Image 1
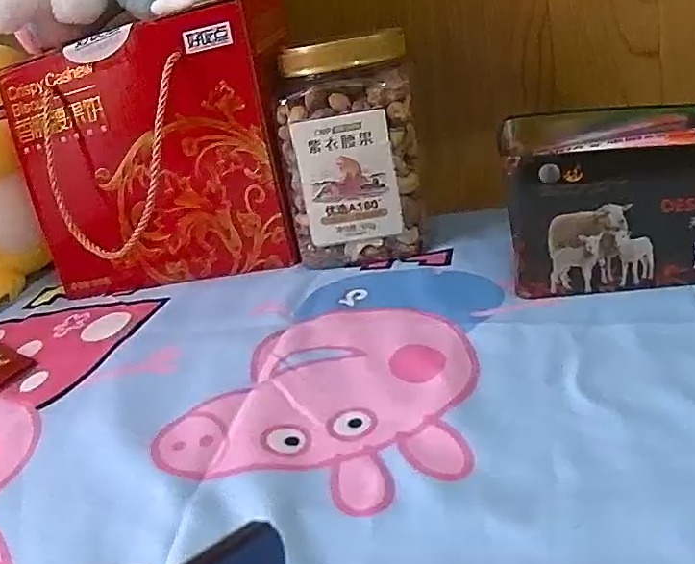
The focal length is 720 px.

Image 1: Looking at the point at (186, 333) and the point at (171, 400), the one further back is the point at (186, 333).
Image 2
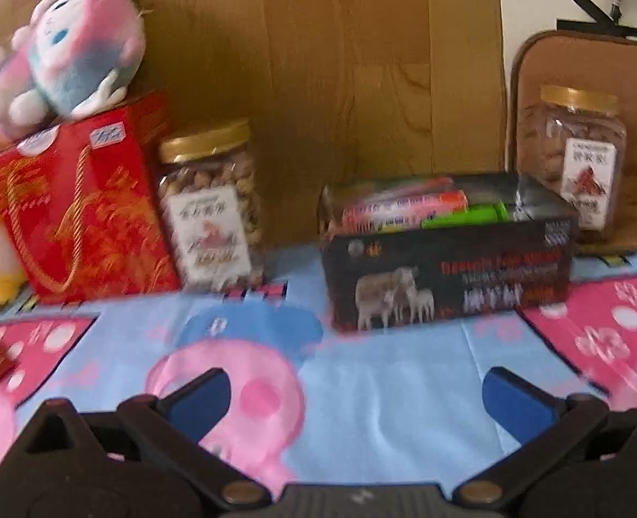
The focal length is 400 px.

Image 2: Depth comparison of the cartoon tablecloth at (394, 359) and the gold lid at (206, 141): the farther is the gold lid.
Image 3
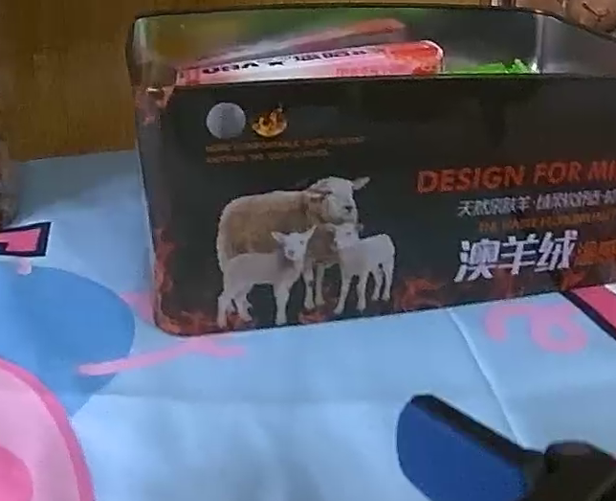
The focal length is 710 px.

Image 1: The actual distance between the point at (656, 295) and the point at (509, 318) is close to eight centimetres.
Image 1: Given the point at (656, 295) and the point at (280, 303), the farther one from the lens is the point at (280, 303).
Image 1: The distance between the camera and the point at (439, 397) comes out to thirty-two centimetres.
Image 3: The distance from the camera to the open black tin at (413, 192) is twenty-two centimetres.
